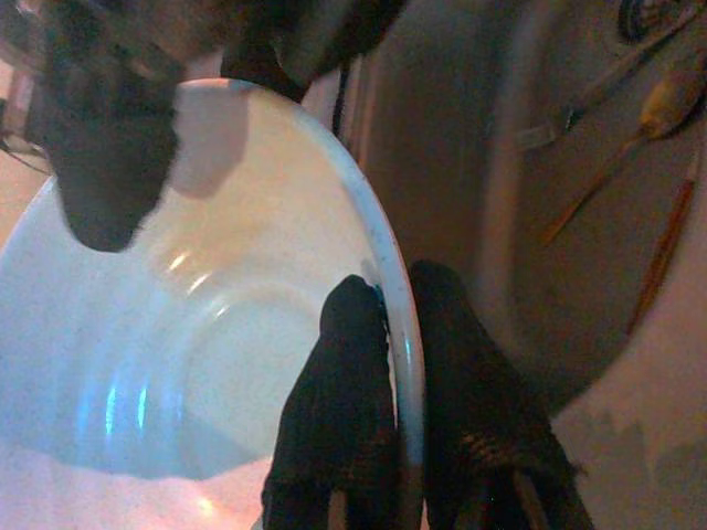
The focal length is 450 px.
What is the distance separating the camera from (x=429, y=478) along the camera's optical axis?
0.065m

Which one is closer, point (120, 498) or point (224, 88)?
point (224, 88)

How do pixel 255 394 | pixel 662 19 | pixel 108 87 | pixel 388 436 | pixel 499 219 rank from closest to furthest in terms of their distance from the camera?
pixel 388 436 < pixel 108 87 < pixel 255 394 < pixel 662 19 < pixel 499 219

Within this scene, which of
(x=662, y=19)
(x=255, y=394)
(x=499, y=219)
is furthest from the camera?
(x=499, y=219)

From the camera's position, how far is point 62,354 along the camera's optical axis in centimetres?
16.4

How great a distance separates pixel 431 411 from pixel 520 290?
405 millimetres

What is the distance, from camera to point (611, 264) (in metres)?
0.362

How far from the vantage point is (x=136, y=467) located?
15.7cm

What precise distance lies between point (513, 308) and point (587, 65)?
246mm

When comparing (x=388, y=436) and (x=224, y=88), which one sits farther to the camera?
(x=224, y=88)

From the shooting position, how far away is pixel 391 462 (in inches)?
2.37

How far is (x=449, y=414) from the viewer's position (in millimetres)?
62

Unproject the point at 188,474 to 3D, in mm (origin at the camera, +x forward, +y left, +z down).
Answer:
(153, 57, 70)

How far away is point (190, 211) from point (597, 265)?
0.342m

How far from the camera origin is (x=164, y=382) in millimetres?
166

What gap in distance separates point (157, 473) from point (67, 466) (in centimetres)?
3.1

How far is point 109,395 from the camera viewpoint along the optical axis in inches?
6.52

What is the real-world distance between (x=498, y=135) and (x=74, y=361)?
458 mm

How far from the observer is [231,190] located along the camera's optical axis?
0.449 feet

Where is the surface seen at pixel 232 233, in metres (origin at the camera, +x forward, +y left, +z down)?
(0.149, 0.041, -0.012)

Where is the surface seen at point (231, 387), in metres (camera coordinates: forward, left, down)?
(0.152, 0.042, 0.040)

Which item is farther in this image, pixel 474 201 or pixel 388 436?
pixel 474 201

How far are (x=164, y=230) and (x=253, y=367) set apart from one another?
0.059 metres
